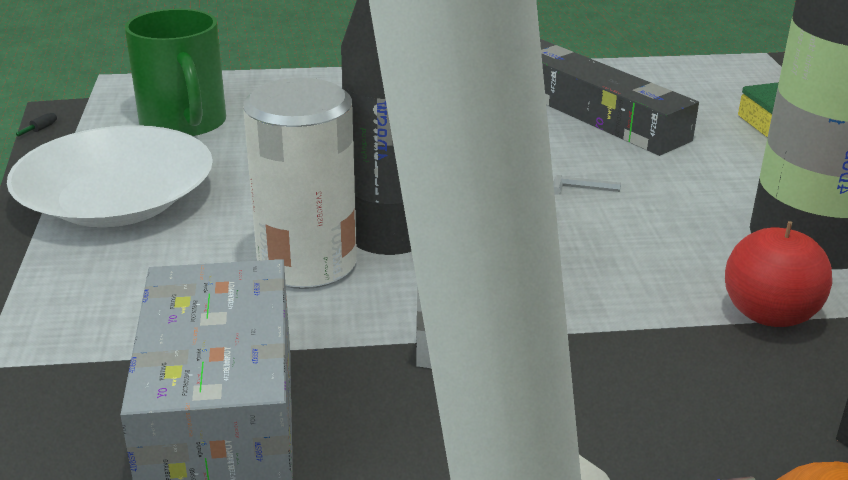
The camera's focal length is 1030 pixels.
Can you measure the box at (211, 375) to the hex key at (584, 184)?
38 centimetres
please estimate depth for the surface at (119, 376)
59 centimetres
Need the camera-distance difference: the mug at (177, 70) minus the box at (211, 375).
33 centimetres
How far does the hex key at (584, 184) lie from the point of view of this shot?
78 centimetres
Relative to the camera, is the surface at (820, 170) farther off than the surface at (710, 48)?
no
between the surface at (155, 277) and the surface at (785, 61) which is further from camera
the surface at (785, 61)
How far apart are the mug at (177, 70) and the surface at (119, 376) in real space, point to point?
32 centimetres
